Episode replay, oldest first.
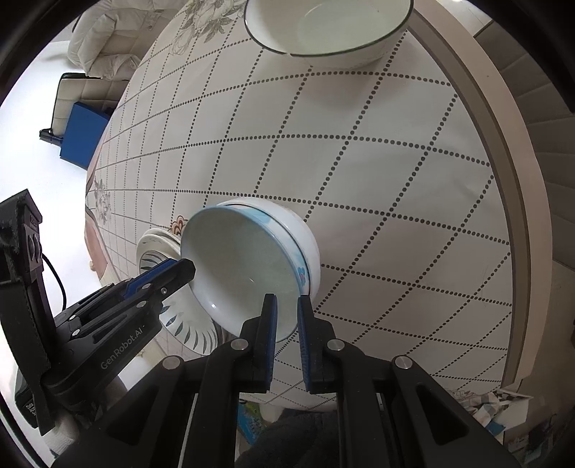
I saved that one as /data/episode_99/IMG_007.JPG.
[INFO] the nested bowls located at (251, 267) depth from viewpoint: 0.168 meters.
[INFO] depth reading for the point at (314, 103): 0.153 meters.
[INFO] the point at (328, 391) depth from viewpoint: 0.065 meters.
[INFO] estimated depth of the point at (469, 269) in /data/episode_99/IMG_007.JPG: 0.138 meters.
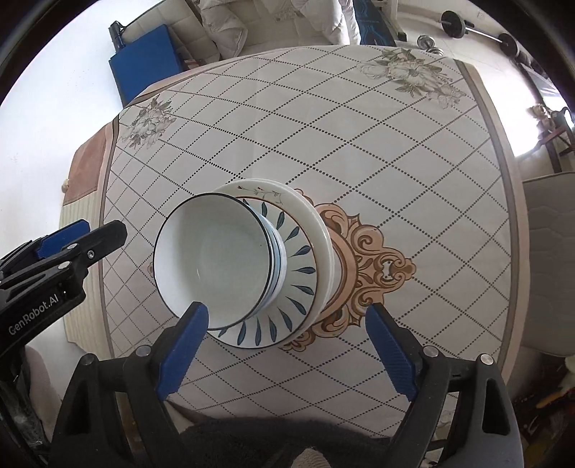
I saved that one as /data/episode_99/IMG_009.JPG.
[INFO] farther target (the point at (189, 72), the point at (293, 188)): The point at (189, 72).
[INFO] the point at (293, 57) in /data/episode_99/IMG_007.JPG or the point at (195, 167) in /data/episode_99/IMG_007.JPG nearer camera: The point at (293, 57) in /data/episode_99/IMG_007.JPG.
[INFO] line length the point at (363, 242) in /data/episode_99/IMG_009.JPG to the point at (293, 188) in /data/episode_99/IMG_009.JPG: 0.112 meters.
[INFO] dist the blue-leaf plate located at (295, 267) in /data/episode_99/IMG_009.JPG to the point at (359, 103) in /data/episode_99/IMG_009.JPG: 0.250 meters.
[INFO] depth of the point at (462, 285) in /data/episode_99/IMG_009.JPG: 0.222 meters.
